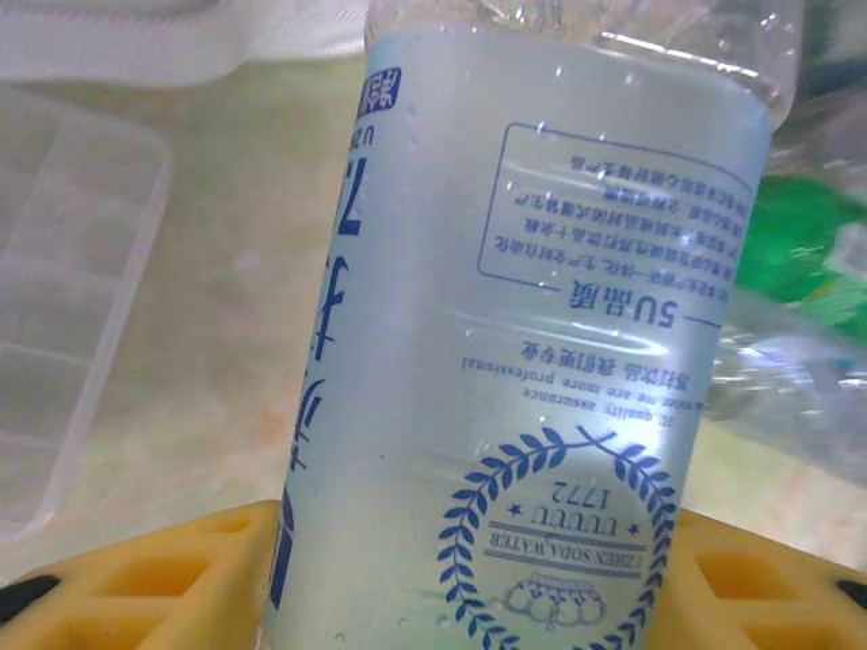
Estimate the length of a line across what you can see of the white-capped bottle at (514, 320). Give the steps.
Actual span ≈ 4.7 cm
Opposite edges: (323, 287), (713, 356)
Span in the image = √((713 - 323)² + (356 - 287)²) = 396 px
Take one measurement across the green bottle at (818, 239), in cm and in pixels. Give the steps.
Actual span ≈ 5.1 cm
Opposite edges: (800, 312), (832, 189)
Span in the image = √((832 - 800)² + (312 - 189)²) = 127 px
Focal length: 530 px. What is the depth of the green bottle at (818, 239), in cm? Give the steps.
Depth = focal length × actual span / span in the image = 530 × 5.1 / 127 = 21.3 cm
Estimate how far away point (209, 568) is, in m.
0.062
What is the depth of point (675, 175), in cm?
5.7
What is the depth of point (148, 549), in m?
0.067
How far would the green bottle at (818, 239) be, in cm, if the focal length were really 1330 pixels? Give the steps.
Depth = focal length × actual span / span in the image = 1330 × 5.1 / 127 = 53.4 cm
